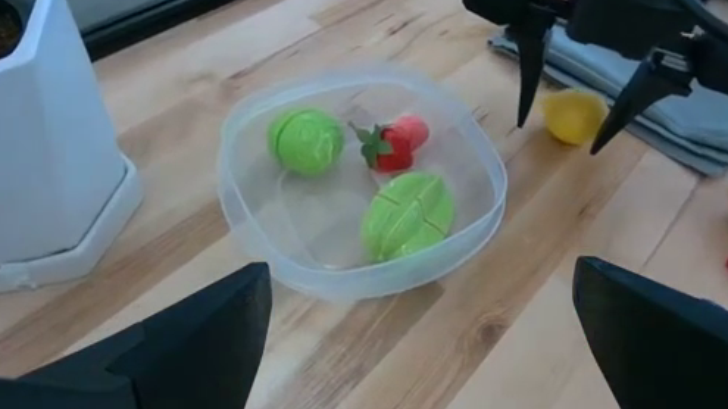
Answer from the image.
(1) Which side of the image centre has room free of the small yellow fruit near column 574, row 115, right or left?
Solution: Left
(2) If the image were rotated 180 degrees, which side of the small red strawberry near column 399, row 141 would the small yellow fruit near column 574, row 115 be on, right or left?
Solution: Left
